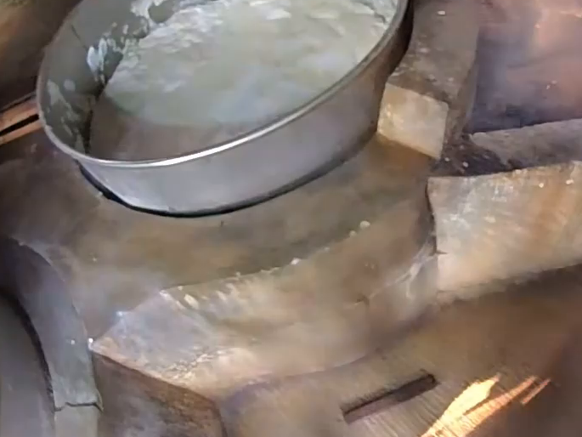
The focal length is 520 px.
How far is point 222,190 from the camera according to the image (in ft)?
3.472

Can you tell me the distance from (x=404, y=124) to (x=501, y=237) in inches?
17.00

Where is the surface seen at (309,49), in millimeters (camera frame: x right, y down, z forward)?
(38, -471, 1401)

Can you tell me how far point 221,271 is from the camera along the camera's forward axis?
1014 mm

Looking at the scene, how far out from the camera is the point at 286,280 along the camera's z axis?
1.009 meters

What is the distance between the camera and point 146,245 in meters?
1.079

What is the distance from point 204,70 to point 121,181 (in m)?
0.484

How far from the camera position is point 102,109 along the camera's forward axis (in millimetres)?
1464

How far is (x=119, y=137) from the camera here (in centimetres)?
137.7

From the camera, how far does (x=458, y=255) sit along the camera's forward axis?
1305mm

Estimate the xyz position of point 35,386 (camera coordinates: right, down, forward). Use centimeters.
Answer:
(-55.0, 32.6, 95.4)

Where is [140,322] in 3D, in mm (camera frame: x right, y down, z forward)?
(-321, 209, 1046)

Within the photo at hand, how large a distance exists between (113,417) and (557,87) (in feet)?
4.375

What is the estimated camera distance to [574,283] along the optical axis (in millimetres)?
1425

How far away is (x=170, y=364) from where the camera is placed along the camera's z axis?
1.220 meters
